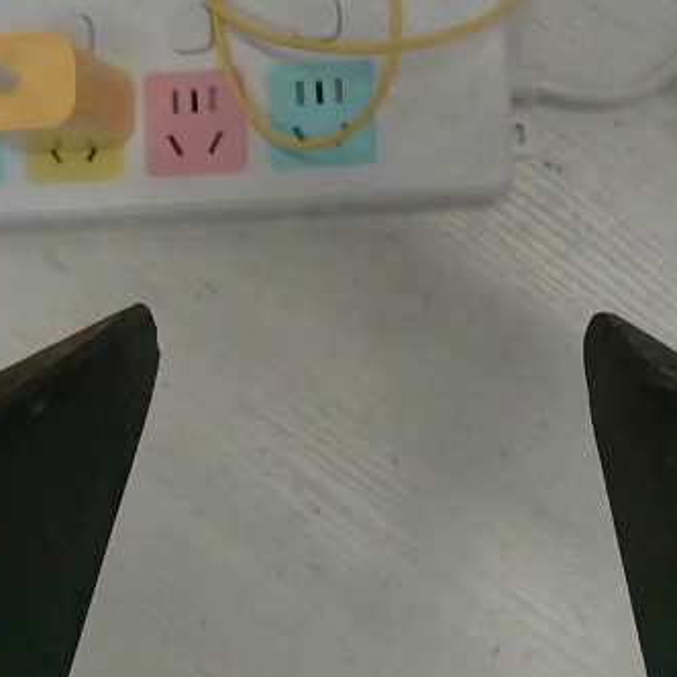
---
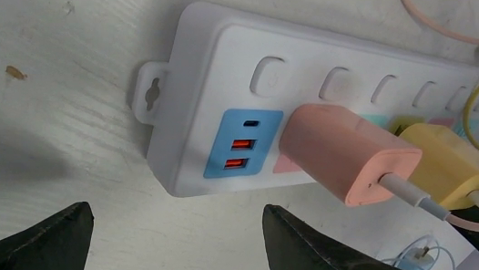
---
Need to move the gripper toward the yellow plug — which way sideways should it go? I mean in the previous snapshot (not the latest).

Left.

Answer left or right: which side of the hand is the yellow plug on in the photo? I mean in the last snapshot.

Right.

